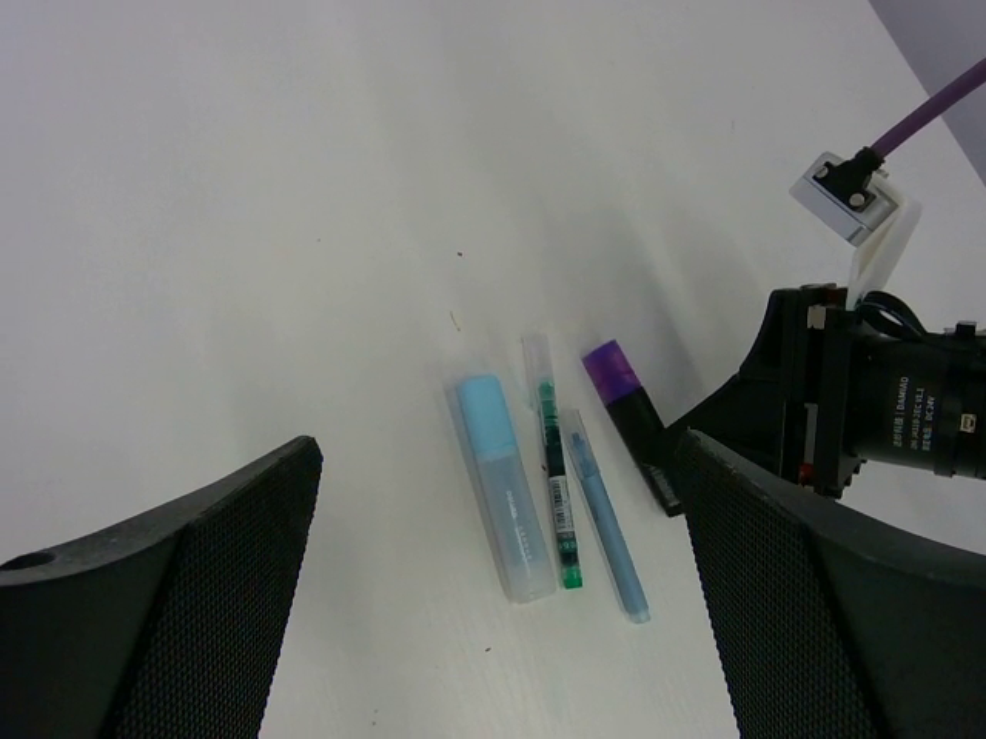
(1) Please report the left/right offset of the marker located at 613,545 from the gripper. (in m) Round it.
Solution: right by 0.06 meters
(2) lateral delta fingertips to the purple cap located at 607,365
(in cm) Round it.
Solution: right by 6 centimeters
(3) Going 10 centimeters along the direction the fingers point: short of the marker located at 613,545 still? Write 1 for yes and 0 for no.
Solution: 0
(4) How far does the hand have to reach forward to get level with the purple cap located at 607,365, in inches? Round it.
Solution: 6 inches
